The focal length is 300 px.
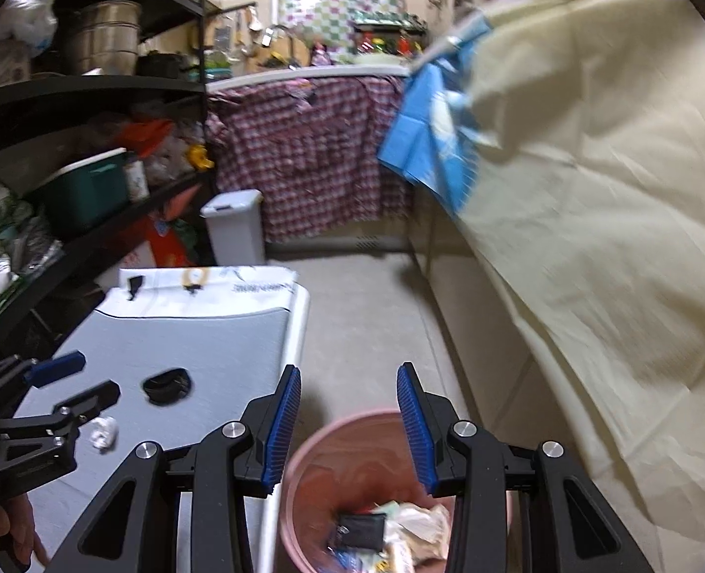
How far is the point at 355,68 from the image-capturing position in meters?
0.94

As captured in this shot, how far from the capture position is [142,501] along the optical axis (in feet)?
0.14

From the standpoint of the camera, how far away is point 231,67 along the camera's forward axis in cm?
127.7

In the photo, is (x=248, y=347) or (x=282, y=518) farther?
(x=248, y=347)

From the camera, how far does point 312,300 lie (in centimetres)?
106.7

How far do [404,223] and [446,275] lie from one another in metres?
0.56

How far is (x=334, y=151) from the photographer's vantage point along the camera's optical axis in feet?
3.59

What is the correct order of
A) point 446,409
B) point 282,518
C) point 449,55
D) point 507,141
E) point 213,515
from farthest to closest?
point 449,55 → point 507,141 → point 282,518 → point 446,409 → point 213,515

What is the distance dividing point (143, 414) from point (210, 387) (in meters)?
0.10

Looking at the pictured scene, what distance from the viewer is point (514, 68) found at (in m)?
0.25

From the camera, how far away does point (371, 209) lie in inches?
47.05

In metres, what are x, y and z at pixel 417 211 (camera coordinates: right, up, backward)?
(0.239, 0.280, -1.084)

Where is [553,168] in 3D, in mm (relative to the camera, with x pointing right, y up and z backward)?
(206, 123, -244)

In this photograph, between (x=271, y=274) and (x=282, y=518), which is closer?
(x=282, y=518)

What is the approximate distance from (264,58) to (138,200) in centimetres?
107.2

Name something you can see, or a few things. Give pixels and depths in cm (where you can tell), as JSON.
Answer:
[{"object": "plaid cloth", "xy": [309, 150], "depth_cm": 108.7}, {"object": "white lidded bin", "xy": [237, 223], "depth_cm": 102.0}, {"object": "blue cloth", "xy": [432, 125], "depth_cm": 58.5}, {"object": "pink bin", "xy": [299, 470], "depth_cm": 28.9}, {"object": "green box", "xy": [87, 189]}, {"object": "cream sheet", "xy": [594, 223], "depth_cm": 18.8}]

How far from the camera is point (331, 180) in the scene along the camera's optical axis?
1159mm

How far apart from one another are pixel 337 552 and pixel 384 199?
1146 millimetres
